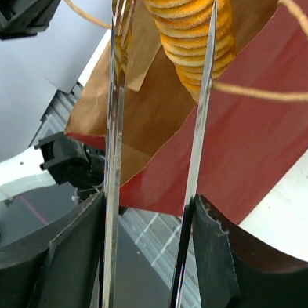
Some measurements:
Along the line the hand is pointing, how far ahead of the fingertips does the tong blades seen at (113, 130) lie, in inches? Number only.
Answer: 1.2
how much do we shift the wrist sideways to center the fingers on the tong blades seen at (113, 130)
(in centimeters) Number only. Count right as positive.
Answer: -1.8
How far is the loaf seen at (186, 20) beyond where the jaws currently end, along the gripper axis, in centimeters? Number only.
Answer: 8.2
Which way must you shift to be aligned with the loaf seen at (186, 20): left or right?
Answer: right
